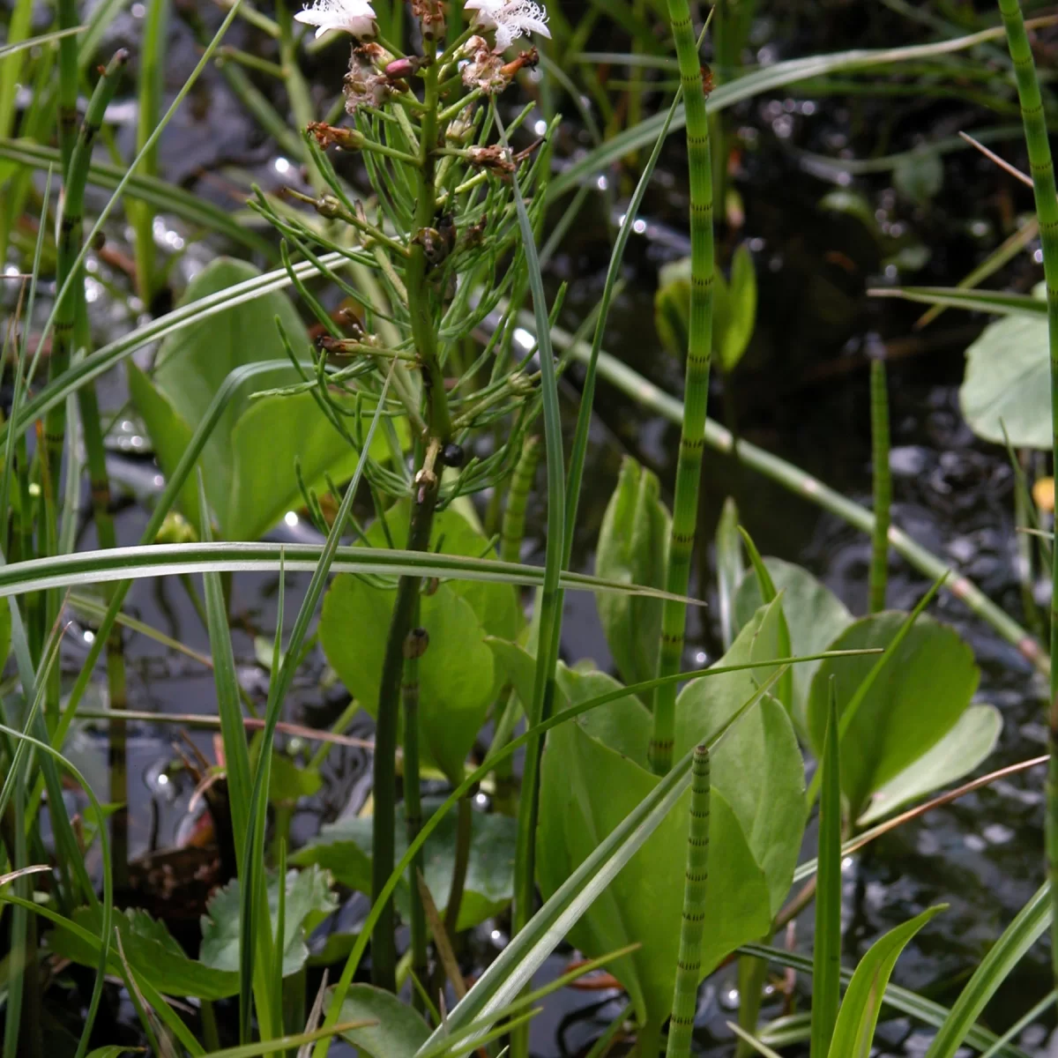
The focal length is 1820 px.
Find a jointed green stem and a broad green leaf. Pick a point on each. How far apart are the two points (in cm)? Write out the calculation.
Jointed green stem: pixel (880, 487), depth ≈ 55.2 cm
Broad green leaf: pixel (655, 873), depth ≈ 43.5 cm
Gap in the image plane ≈ 12.2 cm
Depth gap = 55.2 - 43.5 = 11.7 cm
Total distance = √(gap in the image plane² + depth gap²) = √(12.2² + 11.7²) = 16.9 cm
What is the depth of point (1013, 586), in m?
0.723
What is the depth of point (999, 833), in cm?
61.9
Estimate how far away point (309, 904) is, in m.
0.472
